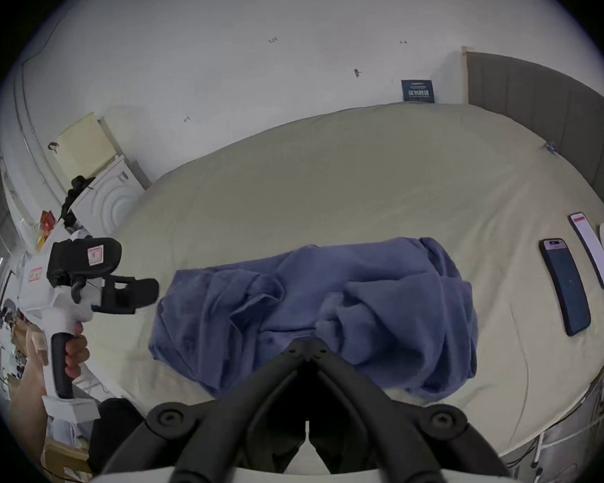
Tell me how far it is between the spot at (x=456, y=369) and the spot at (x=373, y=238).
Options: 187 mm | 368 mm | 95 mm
187 mm
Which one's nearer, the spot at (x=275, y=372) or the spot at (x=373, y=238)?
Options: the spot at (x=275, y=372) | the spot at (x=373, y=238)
the spot at (x=275, y=372)
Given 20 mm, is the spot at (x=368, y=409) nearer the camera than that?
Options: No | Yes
No
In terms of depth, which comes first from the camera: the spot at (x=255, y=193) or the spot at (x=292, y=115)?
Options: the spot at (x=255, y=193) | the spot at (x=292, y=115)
the spot at (x=255, y=193)
